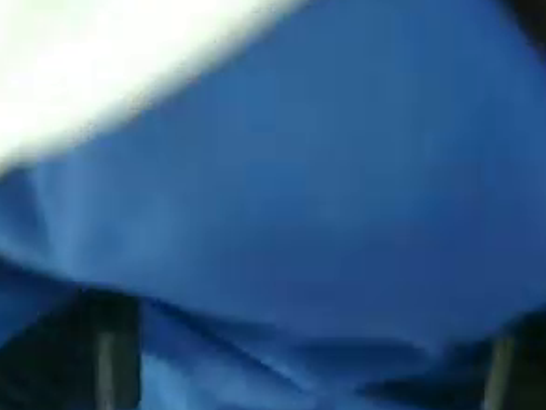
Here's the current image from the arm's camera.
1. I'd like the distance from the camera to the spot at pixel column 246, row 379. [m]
0.128 m
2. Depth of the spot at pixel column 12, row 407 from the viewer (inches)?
4.0 in
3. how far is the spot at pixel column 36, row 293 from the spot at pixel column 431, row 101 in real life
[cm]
6.3 cm
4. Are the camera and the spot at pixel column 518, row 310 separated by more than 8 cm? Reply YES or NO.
YES
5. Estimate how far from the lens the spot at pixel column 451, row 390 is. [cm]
13.6 cm
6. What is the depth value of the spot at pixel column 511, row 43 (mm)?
105 mm
